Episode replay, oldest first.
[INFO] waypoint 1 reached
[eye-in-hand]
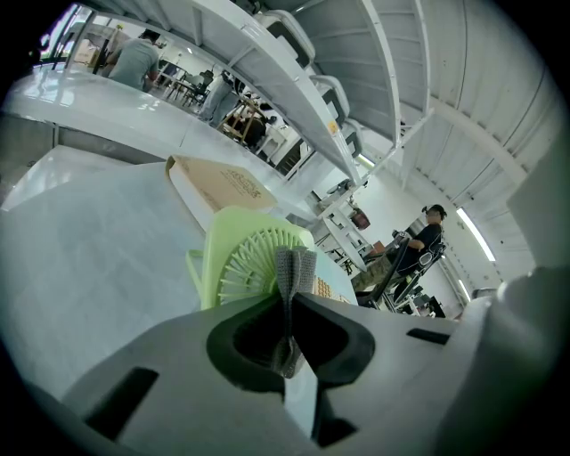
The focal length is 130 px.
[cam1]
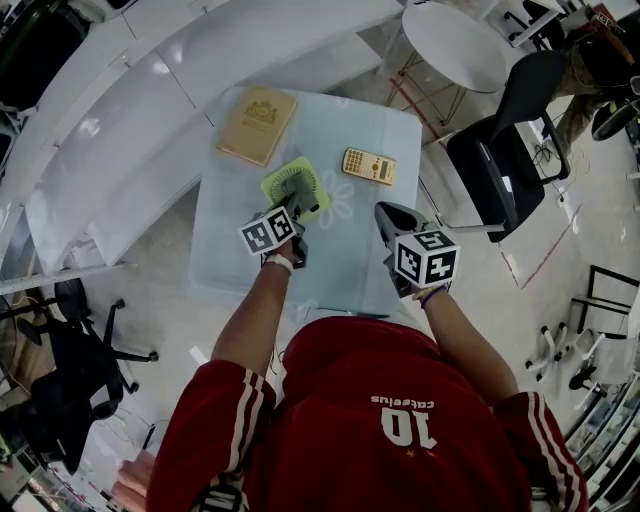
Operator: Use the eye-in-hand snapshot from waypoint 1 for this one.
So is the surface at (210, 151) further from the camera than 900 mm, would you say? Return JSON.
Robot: {"value": false}
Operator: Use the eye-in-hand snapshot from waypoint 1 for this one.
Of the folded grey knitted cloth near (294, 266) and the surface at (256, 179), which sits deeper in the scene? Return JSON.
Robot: {"value": "surface at (256, 179)"}
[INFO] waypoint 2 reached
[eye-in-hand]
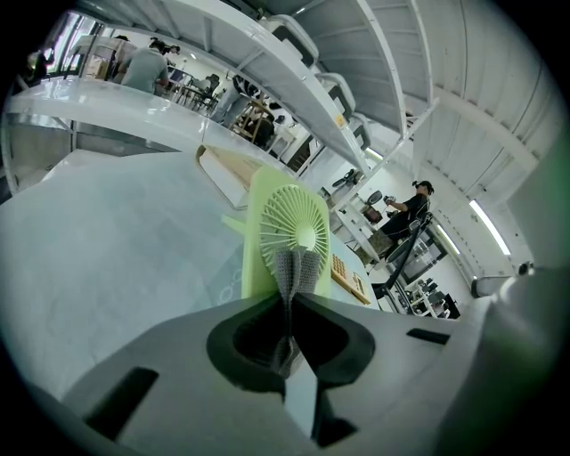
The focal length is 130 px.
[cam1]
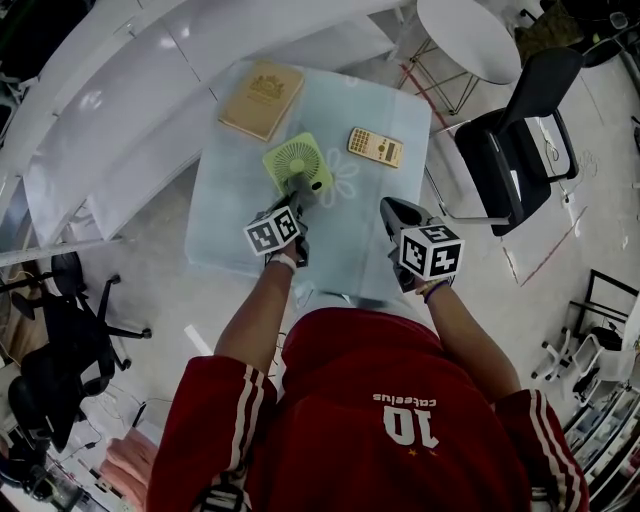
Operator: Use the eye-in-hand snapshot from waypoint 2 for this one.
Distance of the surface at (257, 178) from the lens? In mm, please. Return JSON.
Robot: {"value_mm": 117}
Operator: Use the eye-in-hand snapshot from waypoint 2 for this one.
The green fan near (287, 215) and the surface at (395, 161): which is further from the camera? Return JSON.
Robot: {"value": "surface at (395, 161)"}
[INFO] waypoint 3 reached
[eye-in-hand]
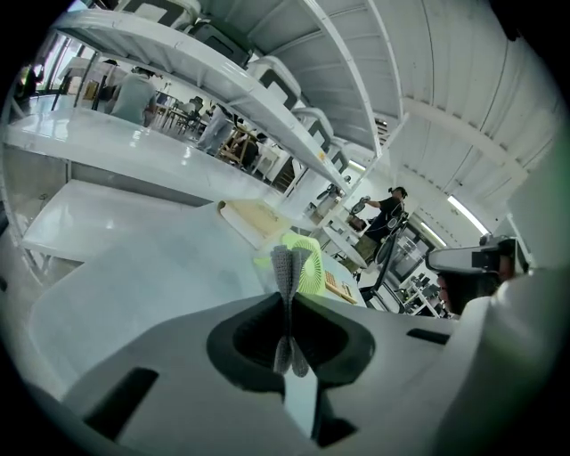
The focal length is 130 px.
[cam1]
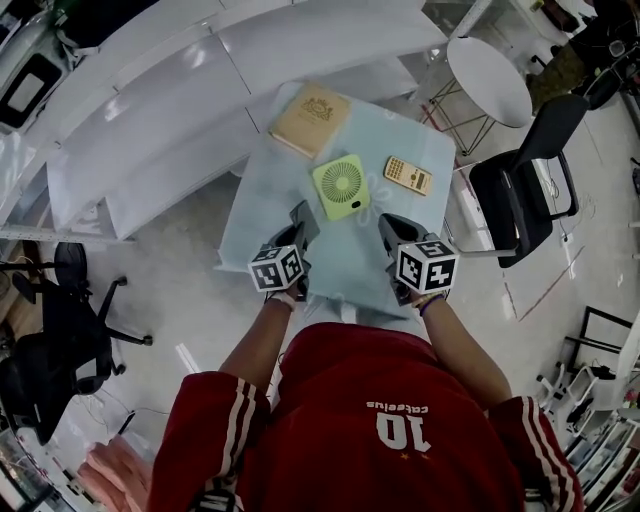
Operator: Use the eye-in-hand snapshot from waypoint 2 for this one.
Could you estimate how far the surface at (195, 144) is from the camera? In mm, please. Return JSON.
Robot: {"value_mm": 339}
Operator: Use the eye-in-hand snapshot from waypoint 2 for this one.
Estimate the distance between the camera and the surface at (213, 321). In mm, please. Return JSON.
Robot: {"value_mm": 57}
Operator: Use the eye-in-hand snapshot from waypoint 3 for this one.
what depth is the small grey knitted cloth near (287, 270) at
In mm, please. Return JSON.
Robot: {"value_mm": 99}
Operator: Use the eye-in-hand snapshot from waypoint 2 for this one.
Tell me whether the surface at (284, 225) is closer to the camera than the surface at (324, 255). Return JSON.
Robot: {"value": true}
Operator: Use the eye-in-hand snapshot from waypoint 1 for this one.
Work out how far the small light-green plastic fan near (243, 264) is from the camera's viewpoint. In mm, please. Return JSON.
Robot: {"value_mm": 92}
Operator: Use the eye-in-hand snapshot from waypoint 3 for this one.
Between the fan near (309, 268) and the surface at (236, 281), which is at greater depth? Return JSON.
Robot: {"value": "fan near (309, 268)"}
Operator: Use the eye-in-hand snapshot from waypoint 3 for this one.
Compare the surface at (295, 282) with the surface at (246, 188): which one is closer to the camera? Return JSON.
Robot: {"value": "surface at (295, 282)"}
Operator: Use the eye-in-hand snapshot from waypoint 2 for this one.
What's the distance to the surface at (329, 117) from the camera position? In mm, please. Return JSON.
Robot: {"value_mm": 445}
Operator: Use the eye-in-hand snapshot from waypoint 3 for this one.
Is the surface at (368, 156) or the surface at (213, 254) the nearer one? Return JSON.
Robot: {"value": "surface at (213, 254)"}
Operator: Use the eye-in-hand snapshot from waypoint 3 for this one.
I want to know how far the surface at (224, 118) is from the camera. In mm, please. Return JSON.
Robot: {"value_mm": 1703}
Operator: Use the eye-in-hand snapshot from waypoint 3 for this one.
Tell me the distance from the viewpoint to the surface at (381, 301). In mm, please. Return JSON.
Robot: {"value_mm": 592}
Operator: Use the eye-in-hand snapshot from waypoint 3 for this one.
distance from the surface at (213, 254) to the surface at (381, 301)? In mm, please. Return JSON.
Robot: {"value_mm": 843}
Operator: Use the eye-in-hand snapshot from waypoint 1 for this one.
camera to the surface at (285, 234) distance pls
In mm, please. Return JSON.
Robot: {"value_mm": 139}
